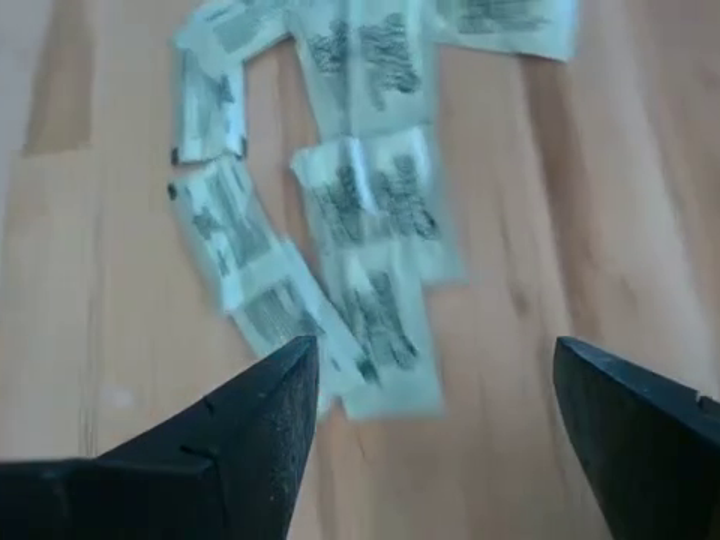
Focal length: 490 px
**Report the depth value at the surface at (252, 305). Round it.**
roughly 0.18 meters

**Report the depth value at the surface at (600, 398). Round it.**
roughly 0.08 meters

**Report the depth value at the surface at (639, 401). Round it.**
roughly 0.07 meters

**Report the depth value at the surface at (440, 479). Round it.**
roughly 0.16 meters

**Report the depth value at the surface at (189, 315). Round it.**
roughly 0.19 meters

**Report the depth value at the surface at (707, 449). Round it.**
roughly 0.06 meters

